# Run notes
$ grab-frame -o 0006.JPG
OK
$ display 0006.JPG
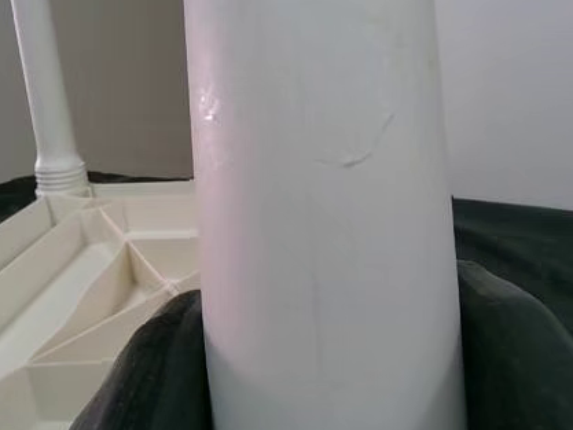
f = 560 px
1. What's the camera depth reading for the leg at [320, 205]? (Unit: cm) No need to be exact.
~7 centimeters
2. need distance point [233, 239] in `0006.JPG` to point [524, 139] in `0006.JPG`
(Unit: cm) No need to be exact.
~46 centimeters
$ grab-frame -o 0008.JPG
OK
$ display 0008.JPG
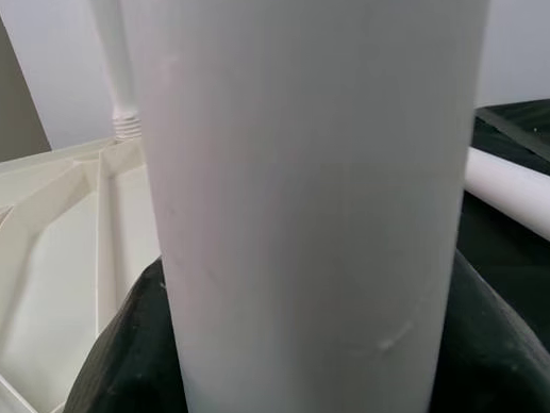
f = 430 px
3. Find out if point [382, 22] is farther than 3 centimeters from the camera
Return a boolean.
true
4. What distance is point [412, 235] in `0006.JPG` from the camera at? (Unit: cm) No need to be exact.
~7 centimeters
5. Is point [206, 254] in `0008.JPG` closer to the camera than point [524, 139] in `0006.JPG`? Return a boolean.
true
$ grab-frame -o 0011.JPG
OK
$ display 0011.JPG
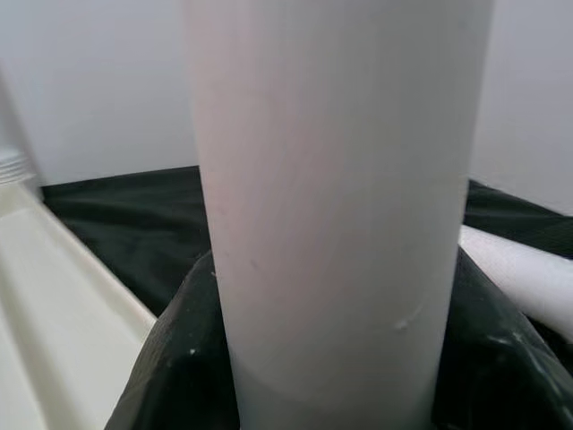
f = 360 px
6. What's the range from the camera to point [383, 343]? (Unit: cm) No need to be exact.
~5 centimeters
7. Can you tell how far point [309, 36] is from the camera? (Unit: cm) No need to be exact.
~5 centimeters
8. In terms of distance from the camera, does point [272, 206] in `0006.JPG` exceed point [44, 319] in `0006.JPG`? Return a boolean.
false
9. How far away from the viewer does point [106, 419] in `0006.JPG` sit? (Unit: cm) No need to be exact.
~6 centimeters
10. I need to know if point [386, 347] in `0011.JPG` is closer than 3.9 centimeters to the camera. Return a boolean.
false
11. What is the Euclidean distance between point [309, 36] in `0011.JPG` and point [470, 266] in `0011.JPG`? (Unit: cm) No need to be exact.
~5 centimeters
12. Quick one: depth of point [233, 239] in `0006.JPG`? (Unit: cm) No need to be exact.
~7 centimeters
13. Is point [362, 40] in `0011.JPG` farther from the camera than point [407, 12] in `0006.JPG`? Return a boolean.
false
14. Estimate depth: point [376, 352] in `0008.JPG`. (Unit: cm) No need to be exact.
~5 centimeters
